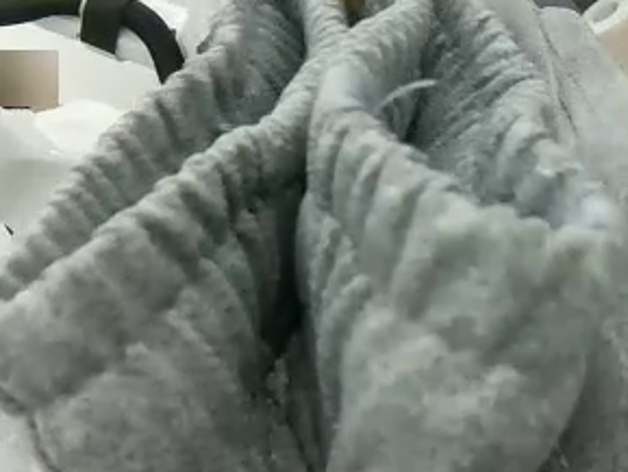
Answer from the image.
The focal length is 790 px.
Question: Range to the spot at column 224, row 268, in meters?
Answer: 0.094 m.

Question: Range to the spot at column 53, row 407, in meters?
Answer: 0.082 m.

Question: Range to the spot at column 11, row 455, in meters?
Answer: 0.977 m.

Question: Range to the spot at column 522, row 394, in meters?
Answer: 0.074 m.

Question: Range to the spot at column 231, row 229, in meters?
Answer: 0.095 m.

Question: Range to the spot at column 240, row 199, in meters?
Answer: 0.097 m.

